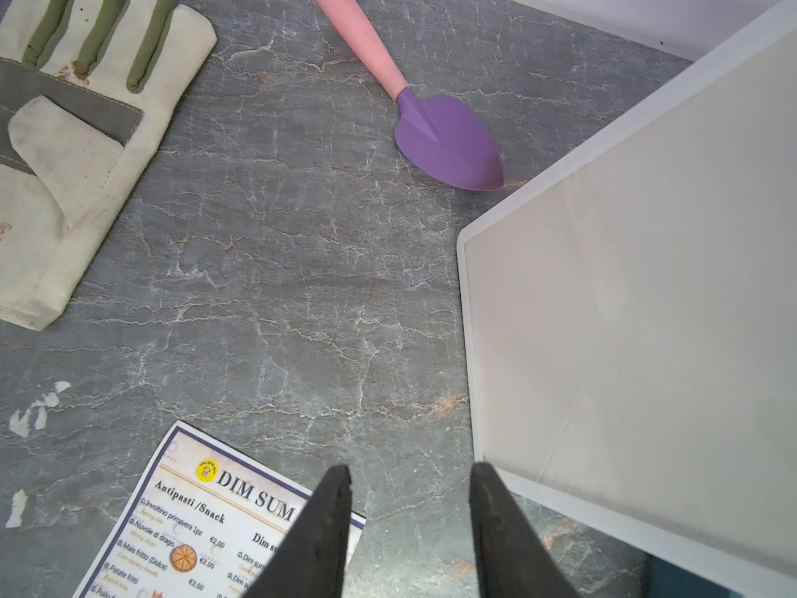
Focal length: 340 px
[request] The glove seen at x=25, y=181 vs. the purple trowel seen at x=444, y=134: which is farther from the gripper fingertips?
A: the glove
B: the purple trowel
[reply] A
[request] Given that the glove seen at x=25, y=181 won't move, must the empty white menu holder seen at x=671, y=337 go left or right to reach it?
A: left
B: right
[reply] A
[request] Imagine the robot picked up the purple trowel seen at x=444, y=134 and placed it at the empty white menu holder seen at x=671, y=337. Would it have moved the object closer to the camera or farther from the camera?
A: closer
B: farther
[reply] A
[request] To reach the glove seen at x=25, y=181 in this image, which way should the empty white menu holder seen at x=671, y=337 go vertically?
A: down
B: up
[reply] B
